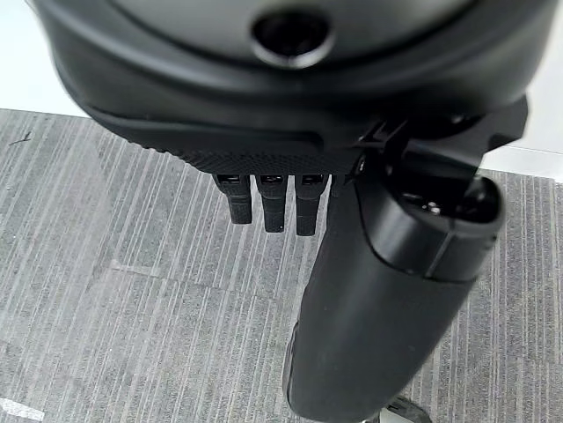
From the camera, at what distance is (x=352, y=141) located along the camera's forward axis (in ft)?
0.211

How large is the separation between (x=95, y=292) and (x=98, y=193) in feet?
0.809

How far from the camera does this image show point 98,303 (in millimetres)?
609

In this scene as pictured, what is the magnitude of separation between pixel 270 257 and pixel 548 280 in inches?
24.02

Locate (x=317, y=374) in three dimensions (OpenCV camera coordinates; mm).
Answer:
(7, 48, 86)

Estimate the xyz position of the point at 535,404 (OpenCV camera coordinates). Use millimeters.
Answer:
(473, 357, 516)

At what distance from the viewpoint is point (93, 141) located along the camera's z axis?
2.370ft

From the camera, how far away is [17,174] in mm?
709

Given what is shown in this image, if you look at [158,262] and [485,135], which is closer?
[485,135]

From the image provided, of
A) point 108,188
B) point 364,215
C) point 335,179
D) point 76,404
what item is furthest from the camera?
point 108,188

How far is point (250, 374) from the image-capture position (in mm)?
566

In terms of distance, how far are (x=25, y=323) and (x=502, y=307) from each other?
1.062 m

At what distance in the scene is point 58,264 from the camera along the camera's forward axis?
0.637 meters

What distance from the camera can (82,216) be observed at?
66.7 centimetres

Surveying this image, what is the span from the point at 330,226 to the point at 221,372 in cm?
61.0

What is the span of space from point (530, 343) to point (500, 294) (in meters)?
0.106

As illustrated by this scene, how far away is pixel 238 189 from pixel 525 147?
68.9cm

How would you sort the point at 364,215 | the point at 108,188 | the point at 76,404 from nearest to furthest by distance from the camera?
the point at 364,215 → the point at 76,404 → the point at 108,188

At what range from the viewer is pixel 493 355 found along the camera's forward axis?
544mm

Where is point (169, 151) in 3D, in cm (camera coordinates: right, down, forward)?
(-3.3, -1.9, 7.1)

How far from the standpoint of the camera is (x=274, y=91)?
0.171ft

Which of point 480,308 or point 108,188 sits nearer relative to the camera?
point 480,308
